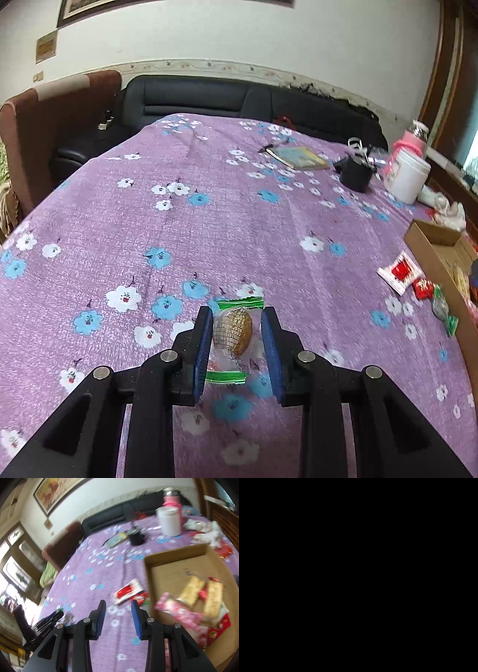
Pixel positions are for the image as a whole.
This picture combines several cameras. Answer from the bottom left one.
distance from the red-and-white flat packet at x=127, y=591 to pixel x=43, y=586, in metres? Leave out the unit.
2.68
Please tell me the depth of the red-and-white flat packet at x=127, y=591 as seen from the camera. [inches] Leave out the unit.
8
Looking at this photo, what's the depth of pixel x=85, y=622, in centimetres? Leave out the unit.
7
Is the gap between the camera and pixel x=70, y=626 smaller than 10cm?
yes
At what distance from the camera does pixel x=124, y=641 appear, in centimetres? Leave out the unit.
15
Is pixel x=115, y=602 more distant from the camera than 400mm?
no
